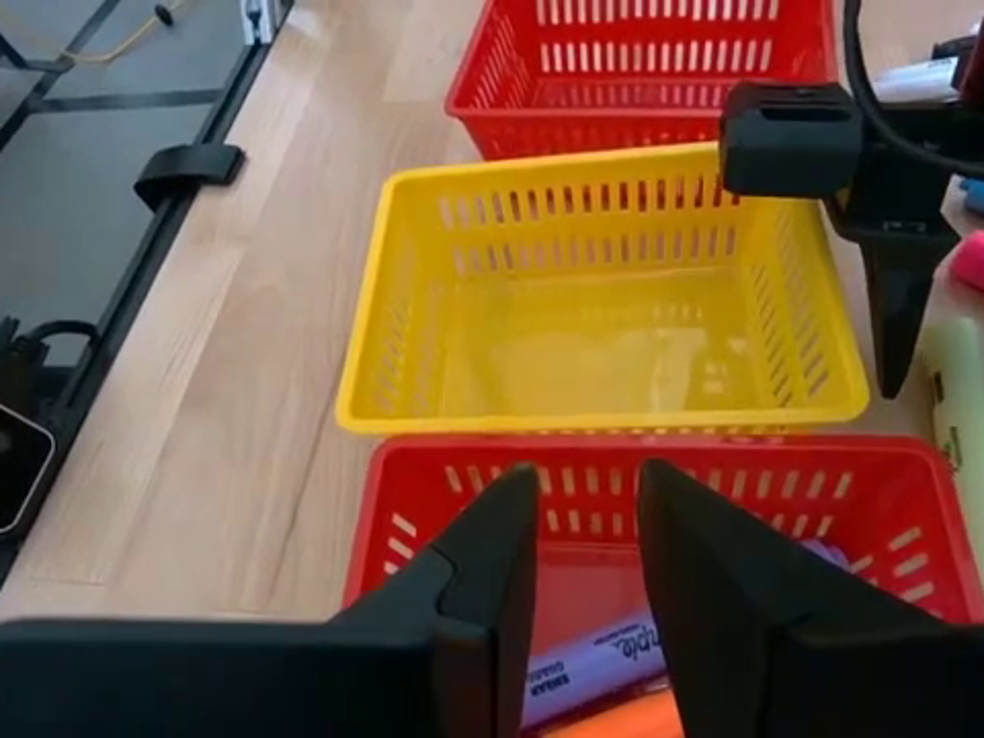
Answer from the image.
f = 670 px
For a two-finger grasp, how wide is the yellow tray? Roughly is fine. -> 15 cm
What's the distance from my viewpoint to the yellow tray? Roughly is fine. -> 28 cm
